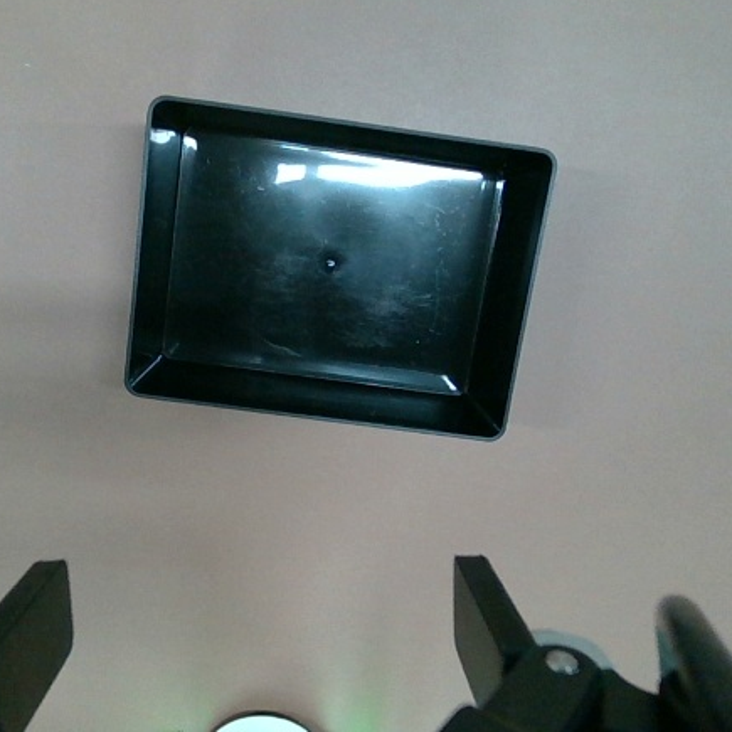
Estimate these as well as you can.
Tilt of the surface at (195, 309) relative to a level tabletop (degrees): 1
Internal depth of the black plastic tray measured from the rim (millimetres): 93
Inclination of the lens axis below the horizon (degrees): 76
